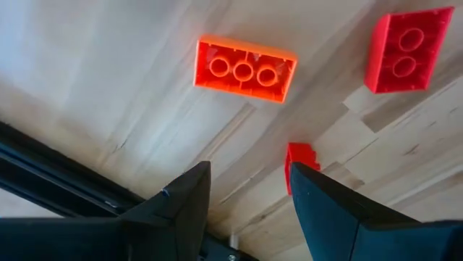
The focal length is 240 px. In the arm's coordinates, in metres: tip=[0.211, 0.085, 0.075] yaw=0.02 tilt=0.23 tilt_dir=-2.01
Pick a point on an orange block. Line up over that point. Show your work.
Orange block: pixel (244, 69)
Spot straight below the gripper: (258, 95)
Offset right in the picture ≈ -0.010 m
Offset up in the picture ≈ 0.026 m
Picture right, in the arm's axes = (cos(yaw), sin(yaw)) = (cos(0.02), sin(0.02)) = (1.000, 0.020)
Picture up, in the arm's axes = (-sin(yaw), cos(yaw)) = (-0.020, 1.000)
Move = offset right × picture right + offset up × picture up = -0.010 × (1.000, 0.020) + 0.026 × (-0.020, 1.000) = (-0.011, 0.026) m
New position = tip + move = (0.211, 0.085) + (-0.011, 0.026) = (0.200, 0.111) m
Distance to move = √((-0.011)² + 0.026²) = 0.028 m
Lined up to begin with (within 0.02 m)? 0.028 ≥ 0.02, so no
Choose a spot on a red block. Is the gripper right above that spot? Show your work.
Red block: pixel (407, 49)
Spot straight below the gripper: (258, 95)
Offset right in the picture ≈ 0.088 m
Offset up in the picture ≈ 0.042 m
Picture right, in the arm's axes = (cos(yaw), sin(yaw)) = (cos(0.02), sin(0.02)) = (1.000, 0.020)
Picture up, in the arm's axes = (-sin(yaw), cos(yaw)) = (-0.020, 1.000)
Move = offset right × picture right + offset up × picture up = 0.088 × (1.000, 0.020) + 0.042 × (-0.020, 1.000) = (0.087, 0.044) m
New position = tip + move = (0.211, 0.085) + (0.087, 0.044) = (0.298, 0.129) m
Distance to move = √(0.087² + 0.044²) = 0.097 m
Lined up (within 0.02 m)? 0.097 ≥ 0.02, so no
